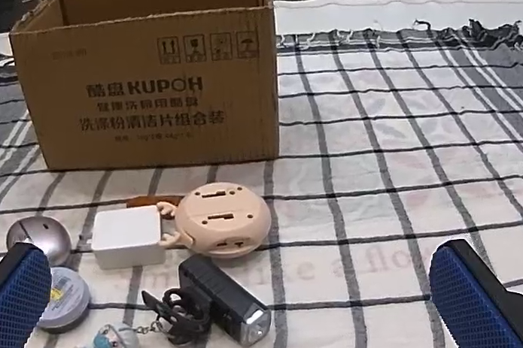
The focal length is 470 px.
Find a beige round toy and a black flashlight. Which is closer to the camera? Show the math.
Beige round toy: at (224, 221), depth ≈ 32.2 cm
Black flashlight: at (224, 301), depth ≈ 26.8 cm
Comparison: 26.8 < 32.2
Closer: black flashlight
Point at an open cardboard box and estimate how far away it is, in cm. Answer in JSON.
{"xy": [155, 83], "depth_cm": 38.6}
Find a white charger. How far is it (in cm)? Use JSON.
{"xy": [126, 237], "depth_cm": 33.0}
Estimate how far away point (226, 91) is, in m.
0.390
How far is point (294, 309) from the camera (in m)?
0.289
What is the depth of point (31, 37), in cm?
36.2
